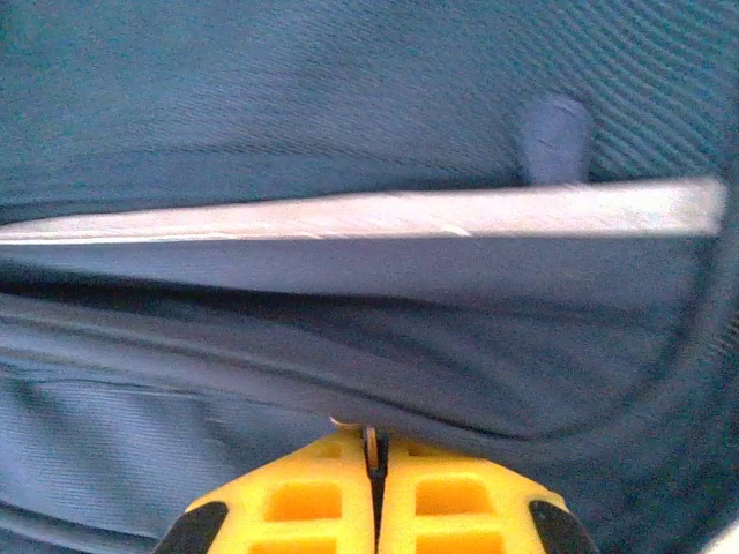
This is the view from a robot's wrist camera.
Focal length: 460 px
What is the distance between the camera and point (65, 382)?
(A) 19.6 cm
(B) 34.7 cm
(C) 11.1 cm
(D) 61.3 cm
(C) 11.1 cm
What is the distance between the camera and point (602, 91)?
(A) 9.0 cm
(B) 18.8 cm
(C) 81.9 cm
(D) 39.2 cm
(A) 9.0 cm
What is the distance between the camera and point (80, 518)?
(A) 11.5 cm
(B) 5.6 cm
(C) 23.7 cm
(A) 11.5 cm
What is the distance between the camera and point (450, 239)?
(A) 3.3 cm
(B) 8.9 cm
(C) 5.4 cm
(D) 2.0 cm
(B) 8.9 cm
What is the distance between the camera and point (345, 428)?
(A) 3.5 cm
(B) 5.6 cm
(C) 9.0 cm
(C) 9.0 cm
